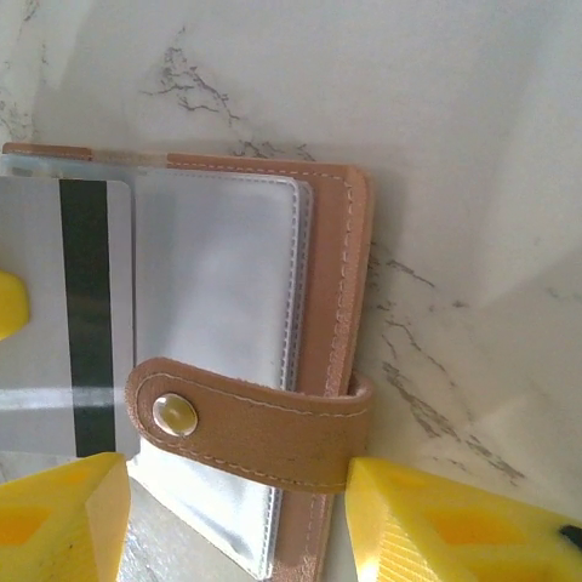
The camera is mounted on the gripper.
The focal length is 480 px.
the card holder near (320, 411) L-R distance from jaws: 15 mm right
